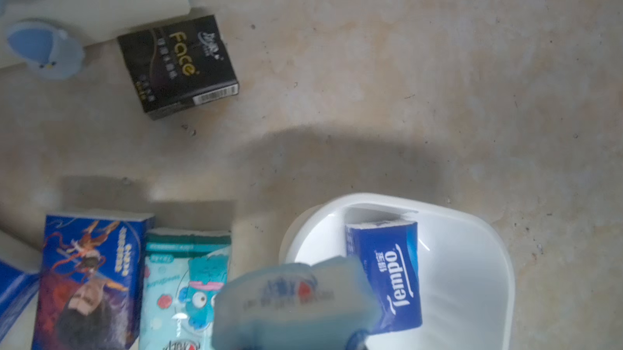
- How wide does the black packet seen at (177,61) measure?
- around 0.061m
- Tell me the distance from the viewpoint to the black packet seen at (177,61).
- around 0.166m
